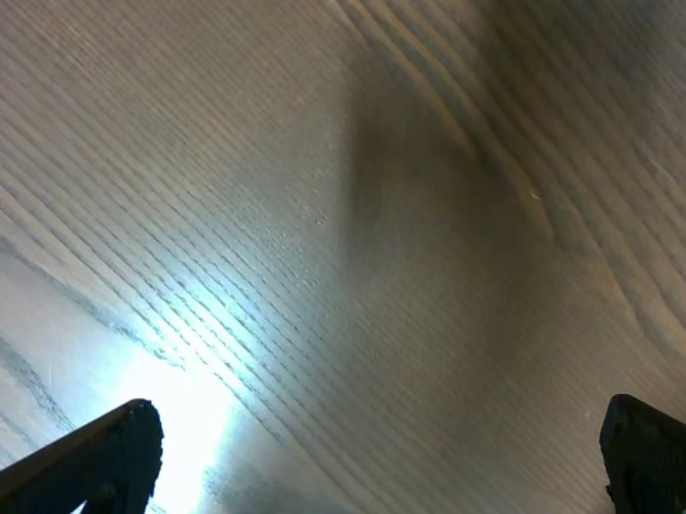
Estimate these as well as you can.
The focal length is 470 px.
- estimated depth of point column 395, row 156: 0.236 m
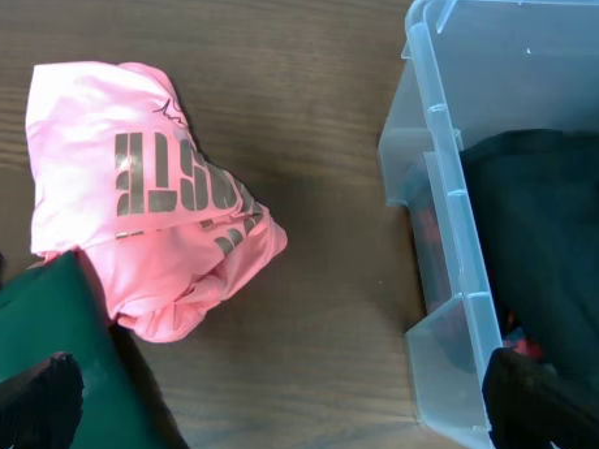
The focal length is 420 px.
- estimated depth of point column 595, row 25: 0.265 m
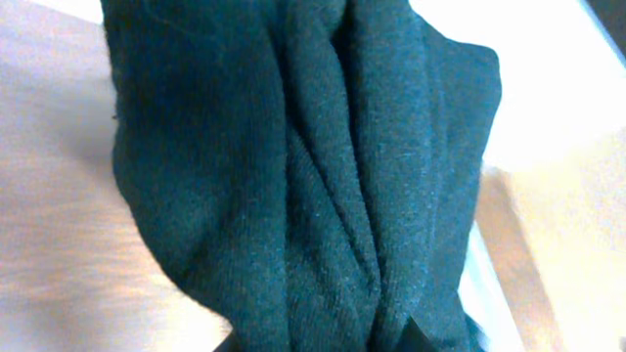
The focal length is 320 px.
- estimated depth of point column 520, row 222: 0.951 m
